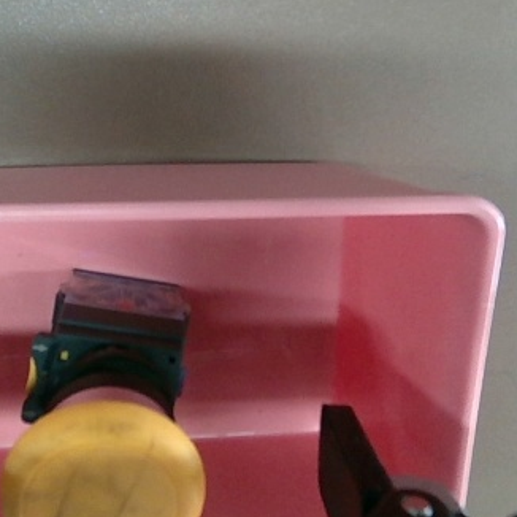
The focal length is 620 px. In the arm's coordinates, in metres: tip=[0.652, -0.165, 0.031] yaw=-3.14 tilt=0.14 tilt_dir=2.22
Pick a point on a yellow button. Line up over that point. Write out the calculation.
Yellow button: at (103, 492)
Spot straight below the gripper: (153, 422)
Gap right in the image ≈ -0.010 m
Gap up in the image ≈ 0.018 m (as if seen from straight overhead; perspective puts the point's pixel below the landing spot)
Image right, in the arm's axes = (cos(yaw), sin(yaw)) = (cos(-3.14), sin(-3.14)) = (-1.000, -0.002)
Image up, in the arm's axes = (-sin(yaw), cos(yaw)) = (0.002, -1.000)
Move = gap right × image right + gap up × image up = -0.010 × (-1.000, -0.002) + 0.018 × (0.002, -1.000) = (0.010, -0.018) m
Goal = tip + move = (0.652, -0.165) + (0.010, -0.018) = (0.662, -0.183) m
Distance to move = √(0.010² + (-0.018)²) = 0.021 m
Lined up before the move (within 0.02 m)? 0.021 ≥ 0.02, so no
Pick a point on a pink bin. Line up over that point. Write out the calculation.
Pink bin: at (110, 213)
Spot straight below the gripper: (153, 422)
Gap right in the image ≈ -0.008 m
Gap up in the image ≈ 0.067 m
Image right, in the arm's axes = (cos(yaw), sin(yaw)) = (cos(-3.14), sin(-3.14)) = (-1.000, -0.002)
Image up, in the arm's axes = (-sin(yaw), cos(yaw)) = (0.002, -1.000)
Move = gap right × image right + gap up × image up = -0.008 × (-1.000, -0.002) + 0.067 × (0.002, -1.000) = (0.008, -0.067) m
Goal = tip + move = (0.652, -0.165) + (0.008, -0.067) = (0.660, -0.232) m
Distance to move = √(0.008² + (-0.067)²) = 0.067 m
Lined up before the move (within 0.02 m)? 0.067 ≥ 0.02, so no
